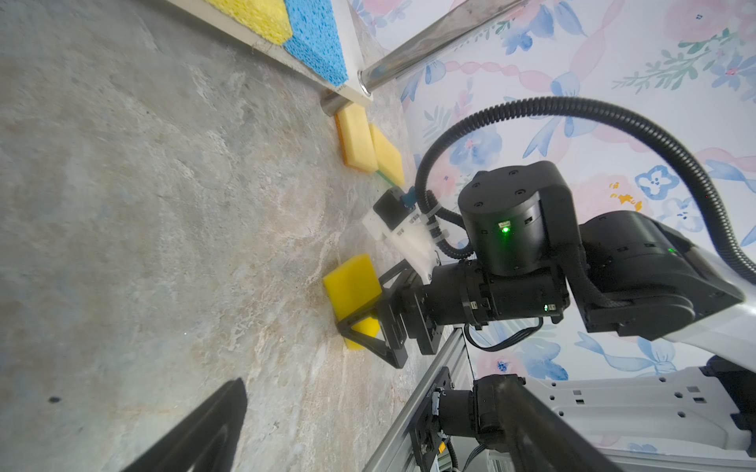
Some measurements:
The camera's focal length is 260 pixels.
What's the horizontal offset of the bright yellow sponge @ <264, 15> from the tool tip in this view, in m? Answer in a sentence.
Lining my fingers up with the bright yellow sponge @ <264, 15> takes a sideways move of 0.071 m left.
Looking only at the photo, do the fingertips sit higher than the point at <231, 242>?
No.
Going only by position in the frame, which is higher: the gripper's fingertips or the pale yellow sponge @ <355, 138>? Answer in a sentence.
In the frame, the pale yellow sponge @ <355, 138> appears higher than the gripper's fingertips.
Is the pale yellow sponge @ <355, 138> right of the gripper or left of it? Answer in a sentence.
The side of the gripper that the pale yellow sponge @ <355, 138> is on is the left.
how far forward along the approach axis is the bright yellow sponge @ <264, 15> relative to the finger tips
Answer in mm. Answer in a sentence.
Only counting the approach direction, the bright yellow sponge @ <264, 15> is forward of the fingertip plane by 166 mm.
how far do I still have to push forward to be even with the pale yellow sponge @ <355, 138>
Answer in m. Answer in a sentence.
To be level with the pale yellow sponge @ <355, 138>, the gripper must still advance 0.353 m.
